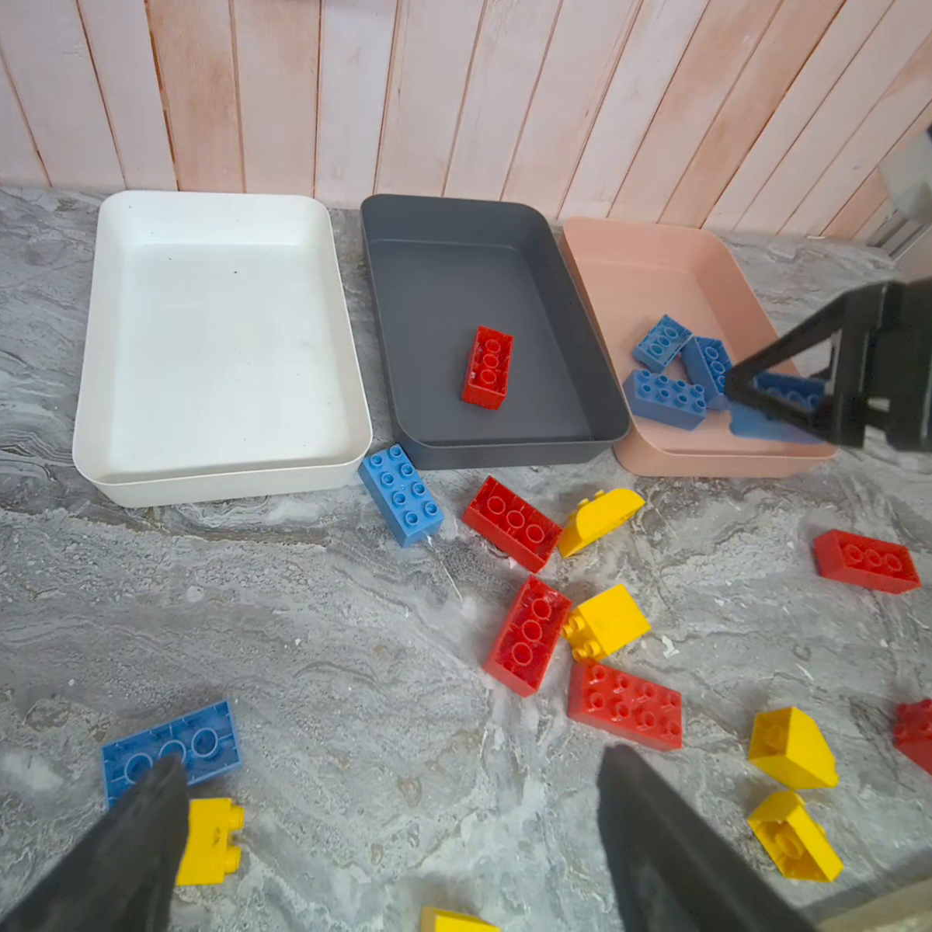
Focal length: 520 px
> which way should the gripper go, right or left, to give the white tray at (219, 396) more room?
Right
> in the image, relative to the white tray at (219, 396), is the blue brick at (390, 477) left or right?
Right
